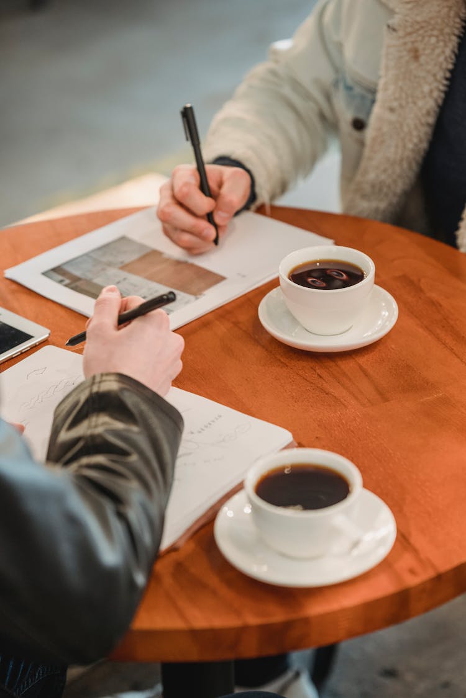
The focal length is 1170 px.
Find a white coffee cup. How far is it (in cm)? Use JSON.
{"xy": [306, 522], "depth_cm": 84.3}
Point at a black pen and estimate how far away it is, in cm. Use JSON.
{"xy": [197, 156], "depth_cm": 127.7}
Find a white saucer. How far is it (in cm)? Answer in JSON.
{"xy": [303, 570], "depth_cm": 86.9}
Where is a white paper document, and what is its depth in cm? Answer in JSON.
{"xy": [161, 263], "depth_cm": 127.9}
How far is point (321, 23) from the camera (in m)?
1.515
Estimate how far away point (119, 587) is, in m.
0.838
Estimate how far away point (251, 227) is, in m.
1.342
